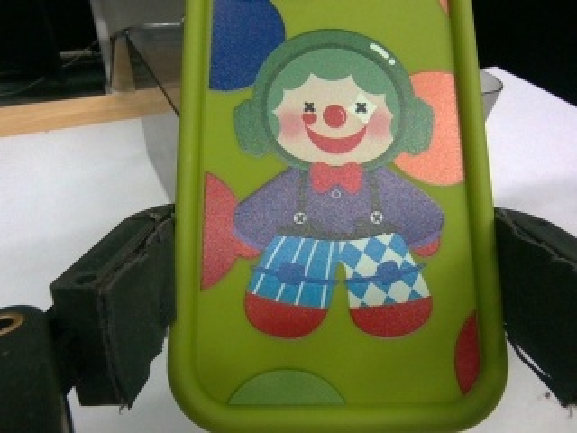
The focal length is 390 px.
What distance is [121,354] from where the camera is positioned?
67mm

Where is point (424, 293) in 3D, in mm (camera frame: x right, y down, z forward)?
(29, 16, 82)

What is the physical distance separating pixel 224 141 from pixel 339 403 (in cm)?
6.2

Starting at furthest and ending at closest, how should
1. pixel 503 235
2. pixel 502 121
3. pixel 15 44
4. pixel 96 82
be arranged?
1. pixel 96 82
2. pixel 15 44
3. pixel 502 121
4. pixel 503 235

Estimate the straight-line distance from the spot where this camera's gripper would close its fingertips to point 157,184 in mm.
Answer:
229

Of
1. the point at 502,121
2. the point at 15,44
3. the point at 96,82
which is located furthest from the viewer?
the point at 96,82

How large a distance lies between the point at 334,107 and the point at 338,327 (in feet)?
0.158

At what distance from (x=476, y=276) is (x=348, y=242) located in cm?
2.8

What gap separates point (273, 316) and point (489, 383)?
48mm

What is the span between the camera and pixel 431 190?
0.084m

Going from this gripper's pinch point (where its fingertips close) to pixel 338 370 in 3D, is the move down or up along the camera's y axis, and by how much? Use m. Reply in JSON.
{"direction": "down", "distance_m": 0.025}

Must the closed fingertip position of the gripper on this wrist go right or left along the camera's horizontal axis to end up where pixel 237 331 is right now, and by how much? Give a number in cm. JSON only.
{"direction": "left", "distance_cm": 2.2}

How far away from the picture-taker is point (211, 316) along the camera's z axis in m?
0.082

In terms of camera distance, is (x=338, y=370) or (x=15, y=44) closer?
(x=338, y=370)

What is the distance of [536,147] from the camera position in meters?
0.414

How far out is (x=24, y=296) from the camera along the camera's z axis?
0.742ft

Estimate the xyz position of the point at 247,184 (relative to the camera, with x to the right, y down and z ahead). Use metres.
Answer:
(-0.009, -0.007, 0.086)

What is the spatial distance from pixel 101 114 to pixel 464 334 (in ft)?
1.339

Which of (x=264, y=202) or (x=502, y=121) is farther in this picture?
(x=502, y=121)

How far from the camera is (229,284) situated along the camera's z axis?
0.082 metres

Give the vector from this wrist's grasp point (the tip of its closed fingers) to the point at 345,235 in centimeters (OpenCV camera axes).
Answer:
(0.0, -0.4, -3.0)

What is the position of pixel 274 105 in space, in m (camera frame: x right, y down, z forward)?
(-0.003, -0.025, 0.089)

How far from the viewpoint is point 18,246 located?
25.2 cm

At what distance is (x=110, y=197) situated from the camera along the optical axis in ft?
0.963

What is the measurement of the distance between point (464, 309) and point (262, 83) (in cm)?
6.7

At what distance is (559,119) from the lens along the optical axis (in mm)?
470

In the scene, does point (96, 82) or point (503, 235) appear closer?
point (503, 235)
